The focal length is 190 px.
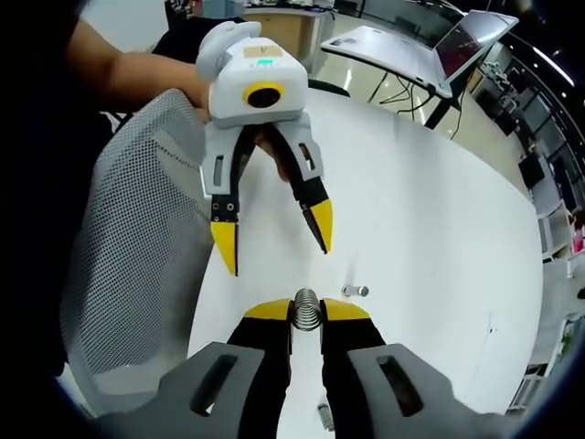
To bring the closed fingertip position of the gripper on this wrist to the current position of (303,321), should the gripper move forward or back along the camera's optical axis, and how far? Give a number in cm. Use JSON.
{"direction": "back", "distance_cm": 2.9}

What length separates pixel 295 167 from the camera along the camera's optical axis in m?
0.169

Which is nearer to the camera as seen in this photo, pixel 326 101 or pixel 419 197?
pixel 419 197

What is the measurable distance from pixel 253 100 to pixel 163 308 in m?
0.272

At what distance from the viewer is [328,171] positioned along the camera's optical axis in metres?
0.308

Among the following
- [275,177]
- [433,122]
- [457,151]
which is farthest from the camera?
[433,122]

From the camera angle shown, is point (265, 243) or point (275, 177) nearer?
point (265, 243)

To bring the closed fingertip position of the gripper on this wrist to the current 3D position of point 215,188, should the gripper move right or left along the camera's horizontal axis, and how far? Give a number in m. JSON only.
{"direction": "left", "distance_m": 0.072}

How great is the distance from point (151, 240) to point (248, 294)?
0.143 meters

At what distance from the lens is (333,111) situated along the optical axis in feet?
1.214

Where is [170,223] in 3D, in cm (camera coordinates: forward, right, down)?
(21.1, -16.8, 0.8)

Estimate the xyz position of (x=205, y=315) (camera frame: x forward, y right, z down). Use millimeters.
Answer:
(214, -127, 133)

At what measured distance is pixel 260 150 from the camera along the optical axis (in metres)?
0.316

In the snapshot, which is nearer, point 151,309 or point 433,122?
point 151,309

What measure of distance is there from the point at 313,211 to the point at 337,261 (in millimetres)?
116

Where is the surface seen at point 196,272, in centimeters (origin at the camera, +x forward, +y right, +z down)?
(26.4, -16.3, 8.6)

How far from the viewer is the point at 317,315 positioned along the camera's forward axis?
9.8 cm

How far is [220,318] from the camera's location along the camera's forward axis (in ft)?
0.704

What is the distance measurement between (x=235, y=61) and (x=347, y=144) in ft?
0.931

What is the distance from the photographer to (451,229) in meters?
0.289

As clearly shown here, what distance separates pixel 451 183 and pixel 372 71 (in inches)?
86.12

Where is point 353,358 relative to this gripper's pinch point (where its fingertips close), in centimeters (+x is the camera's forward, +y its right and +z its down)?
(-7.5, 1.4, -1.5)

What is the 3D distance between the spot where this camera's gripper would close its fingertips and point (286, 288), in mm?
118

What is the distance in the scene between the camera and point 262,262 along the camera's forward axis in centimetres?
24.8

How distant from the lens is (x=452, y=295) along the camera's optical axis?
24.2 centimetres

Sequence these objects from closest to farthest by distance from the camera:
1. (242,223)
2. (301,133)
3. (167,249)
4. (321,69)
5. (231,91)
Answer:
(231,91) → (301,133) → (167,249) → (242,223) → (321,69)

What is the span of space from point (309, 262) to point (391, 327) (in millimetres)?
157
